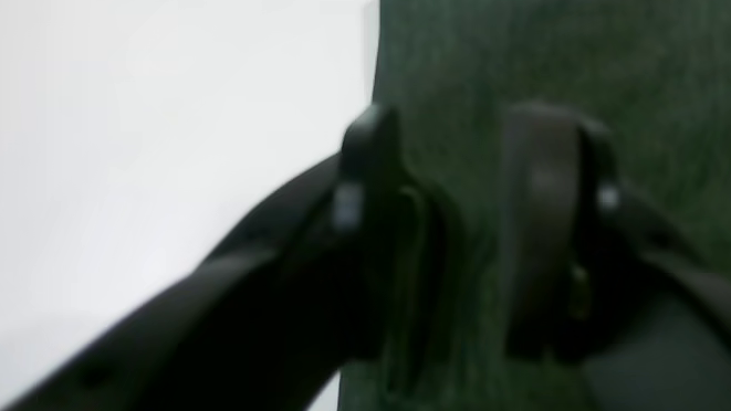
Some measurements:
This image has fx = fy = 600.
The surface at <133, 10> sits 16.9 centimetres from the camera.
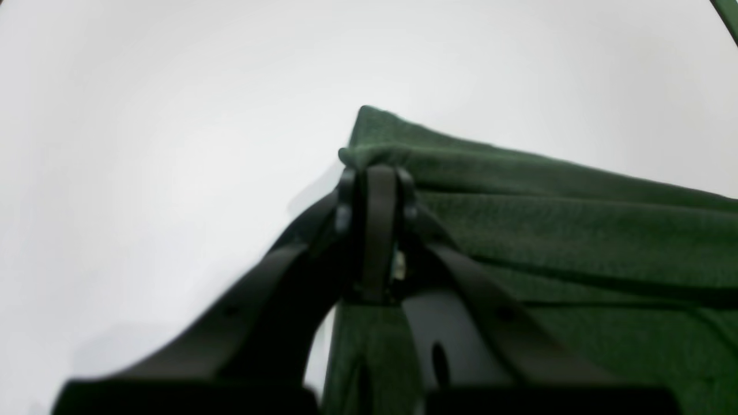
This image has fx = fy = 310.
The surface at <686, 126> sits 23.0 centimetres from the camera.
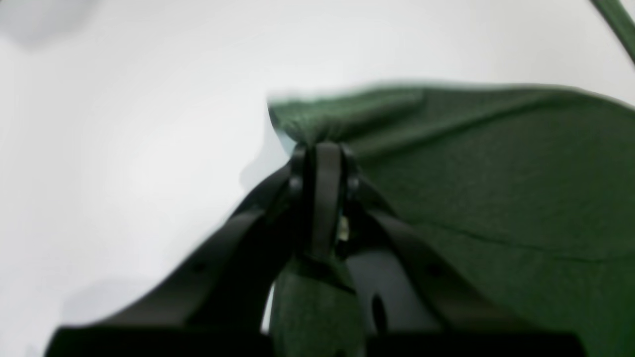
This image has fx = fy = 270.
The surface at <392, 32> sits 20.7 centimetres from the camera.
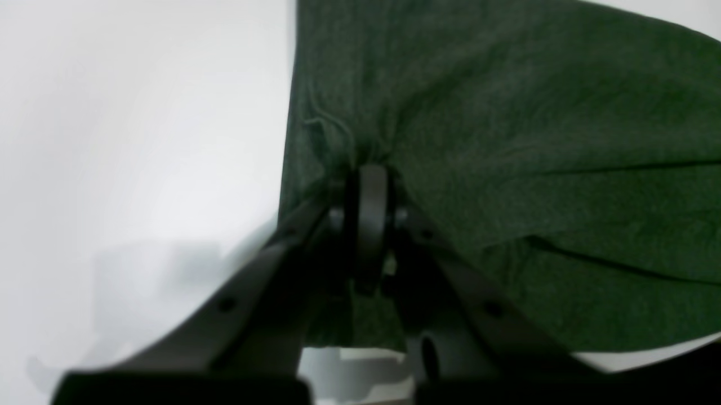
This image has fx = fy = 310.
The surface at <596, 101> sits 14.6 centimetres from the camera.
